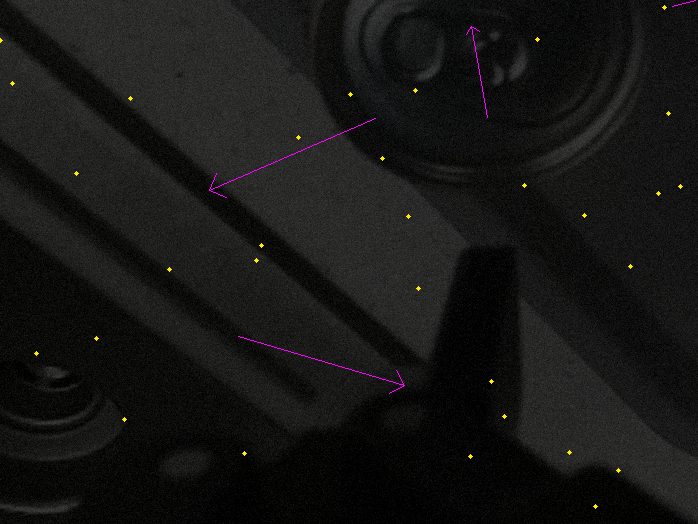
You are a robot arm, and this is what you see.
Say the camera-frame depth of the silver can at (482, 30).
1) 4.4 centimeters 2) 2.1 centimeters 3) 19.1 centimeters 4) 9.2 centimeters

3

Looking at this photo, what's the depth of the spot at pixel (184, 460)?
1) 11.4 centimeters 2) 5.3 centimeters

1

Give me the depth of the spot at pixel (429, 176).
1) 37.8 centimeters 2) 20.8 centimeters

2

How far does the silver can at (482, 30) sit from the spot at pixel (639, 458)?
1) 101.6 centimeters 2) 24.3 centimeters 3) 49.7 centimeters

2

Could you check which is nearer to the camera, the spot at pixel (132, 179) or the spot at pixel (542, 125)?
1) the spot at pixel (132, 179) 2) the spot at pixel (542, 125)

2

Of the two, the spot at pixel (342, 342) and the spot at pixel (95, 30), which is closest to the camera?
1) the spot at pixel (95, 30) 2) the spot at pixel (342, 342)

1

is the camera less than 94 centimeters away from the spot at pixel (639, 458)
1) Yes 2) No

1

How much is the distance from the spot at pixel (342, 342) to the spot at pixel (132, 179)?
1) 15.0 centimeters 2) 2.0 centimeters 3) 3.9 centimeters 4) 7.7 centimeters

4

